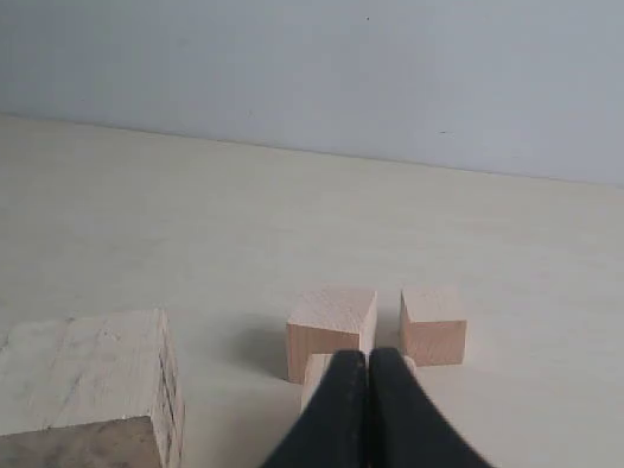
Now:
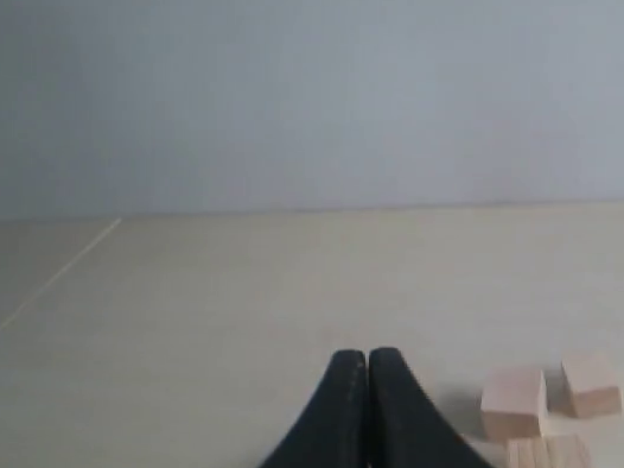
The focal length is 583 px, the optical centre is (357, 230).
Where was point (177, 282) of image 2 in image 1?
out of view
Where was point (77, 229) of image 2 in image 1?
out of view
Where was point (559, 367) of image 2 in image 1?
[396, 311]
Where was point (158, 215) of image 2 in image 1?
out of view
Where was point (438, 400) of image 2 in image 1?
[235, 329]
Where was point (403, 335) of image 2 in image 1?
[214, 259]
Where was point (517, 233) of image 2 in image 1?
[378, 187]
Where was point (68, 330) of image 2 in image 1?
out of view
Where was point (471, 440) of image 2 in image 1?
[265, 375]
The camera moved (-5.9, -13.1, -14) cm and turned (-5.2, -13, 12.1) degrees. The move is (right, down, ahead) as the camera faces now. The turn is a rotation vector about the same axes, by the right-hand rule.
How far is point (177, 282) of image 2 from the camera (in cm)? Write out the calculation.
Same point in image 1: out of view, so can't triangulate
Estimated depth ≈ 91.9 cm
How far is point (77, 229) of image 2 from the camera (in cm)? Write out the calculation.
Same point in image 1: out of view, so can't triangulate
Estimated depth ≈ 118.4 cm
